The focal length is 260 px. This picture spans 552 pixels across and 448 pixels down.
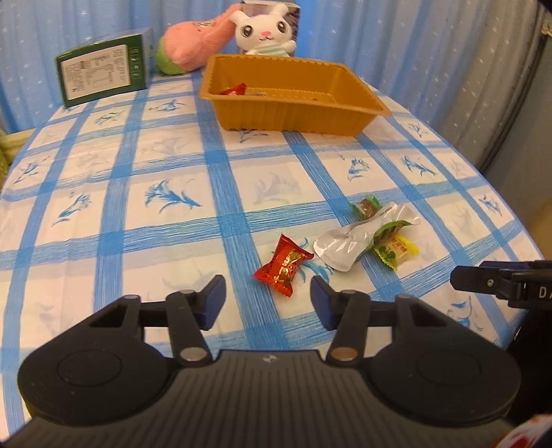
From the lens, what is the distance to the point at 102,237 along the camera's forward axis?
21.0cm

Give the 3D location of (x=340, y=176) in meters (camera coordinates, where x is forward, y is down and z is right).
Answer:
(0.305, -0.051, 0.087)

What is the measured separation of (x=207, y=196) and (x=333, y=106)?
19.6cm

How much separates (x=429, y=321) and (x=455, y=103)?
1.28 metres

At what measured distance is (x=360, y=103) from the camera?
0.38 m

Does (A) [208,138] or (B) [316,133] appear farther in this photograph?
(B) [316,133]

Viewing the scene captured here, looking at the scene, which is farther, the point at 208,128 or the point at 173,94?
the point at 173,94

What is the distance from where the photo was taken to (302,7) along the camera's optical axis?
24.36 inches

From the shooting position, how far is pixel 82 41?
1.818ft

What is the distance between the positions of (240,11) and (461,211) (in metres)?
0.59

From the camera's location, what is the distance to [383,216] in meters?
0.23

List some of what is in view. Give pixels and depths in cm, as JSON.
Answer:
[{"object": "table", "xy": [137, 214], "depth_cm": 23.4}, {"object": "pink plush", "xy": [196, 41], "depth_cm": 45.3}, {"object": "red candy", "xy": [283, 264], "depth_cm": 19.6}, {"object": "orange tray", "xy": [345, 115], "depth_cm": 33.0}, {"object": "yellow candy", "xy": [396, 249], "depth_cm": 22.0}, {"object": "silver-and-green pouch", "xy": [358, 237], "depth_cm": 21.1}]

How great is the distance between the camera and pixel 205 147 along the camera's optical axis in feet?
1.04

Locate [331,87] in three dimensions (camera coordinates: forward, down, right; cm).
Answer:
(46.3, -26.3, 12.6)

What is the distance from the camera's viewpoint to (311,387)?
48 mm

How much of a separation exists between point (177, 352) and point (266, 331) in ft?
0.41

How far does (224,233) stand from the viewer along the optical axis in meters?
0.23
